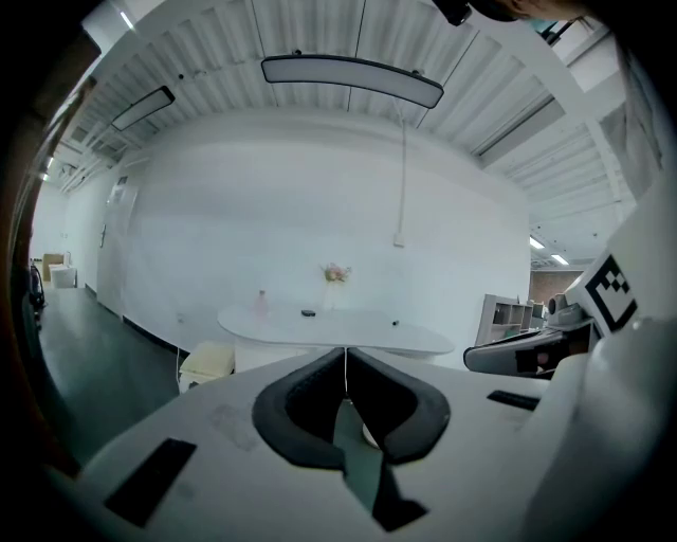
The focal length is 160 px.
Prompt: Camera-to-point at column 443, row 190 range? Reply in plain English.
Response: Depth: 46.5 in.

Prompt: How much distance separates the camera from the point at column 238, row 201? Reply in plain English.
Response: The depth is 41.8 in.

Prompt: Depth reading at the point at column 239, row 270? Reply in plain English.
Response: 41.6 in or so.

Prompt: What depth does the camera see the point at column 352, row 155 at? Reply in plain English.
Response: Roughly 44.5 in.

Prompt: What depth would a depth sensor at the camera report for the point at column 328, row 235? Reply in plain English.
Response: Roughly 43.6 in from the viewpoint.

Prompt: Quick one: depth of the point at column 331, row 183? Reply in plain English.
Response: Roughly 43.8 in from the viewpoint.

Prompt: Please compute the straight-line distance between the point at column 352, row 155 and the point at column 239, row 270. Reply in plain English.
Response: Roughly 49.6 in in a straight line.

